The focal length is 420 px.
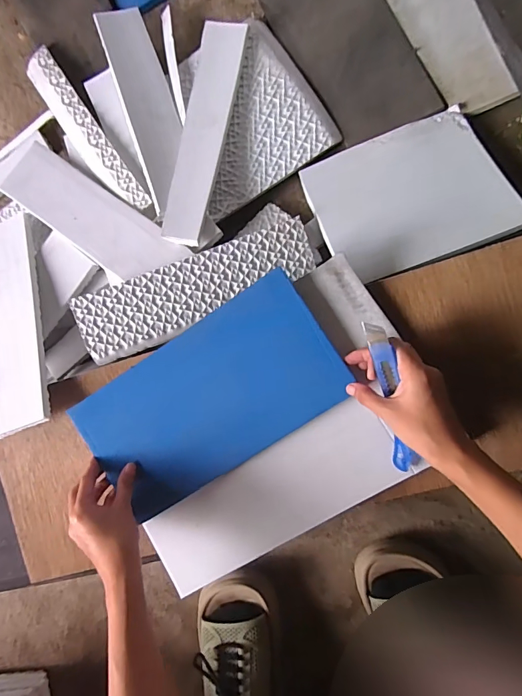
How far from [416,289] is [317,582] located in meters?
0.38

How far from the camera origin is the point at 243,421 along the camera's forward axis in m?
0.44

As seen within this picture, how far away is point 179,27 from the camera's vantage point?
0.57m

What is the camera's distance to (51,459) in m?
0.48

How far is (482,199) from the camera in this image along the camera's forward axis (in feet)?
1.55

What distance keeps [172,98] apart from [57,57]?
0.19 meters

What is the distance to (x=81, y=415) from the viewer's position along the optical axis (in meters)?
0.44

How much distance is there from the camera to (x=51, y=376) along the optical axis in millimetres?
521

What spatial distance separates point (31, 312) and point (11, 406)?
0.11 m

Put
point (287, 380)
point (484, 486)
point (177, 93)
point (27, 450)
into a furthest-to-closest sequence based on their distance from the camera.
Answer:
point (177, 93) → point (27, 450) → point (287, 380) → point (484, 486)

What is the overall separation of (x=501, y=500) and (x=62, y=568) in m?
0.47

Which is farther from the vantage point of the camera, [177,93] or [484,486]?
[177,93]

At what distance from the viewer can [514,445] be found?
43.0cm

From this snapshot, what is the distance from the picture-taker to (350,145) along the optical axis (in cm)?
52.8

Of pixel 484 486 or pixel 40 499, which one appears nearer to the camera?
pixel 484 486

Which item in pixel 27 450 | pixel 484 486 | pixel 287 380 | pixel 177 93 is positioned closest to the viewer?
pixel 484 486

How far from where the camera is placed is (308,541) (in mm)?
529

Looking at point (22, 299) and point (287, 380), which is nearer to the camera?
point (287, 380)

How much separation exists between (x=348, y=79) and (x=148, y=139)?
0.26m

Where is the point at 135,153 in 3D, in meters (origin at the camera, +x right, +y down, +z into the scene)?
(-0.159, -0.243, 0.523)

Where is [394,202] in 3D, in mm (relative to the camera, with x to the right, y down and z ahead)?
(151, -165, 492)

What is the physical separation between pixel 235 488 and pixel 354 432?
0.472ft

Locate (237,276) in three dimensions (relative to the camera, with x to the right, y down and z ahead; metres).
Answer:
(-0.029, -0.082, 0.490)
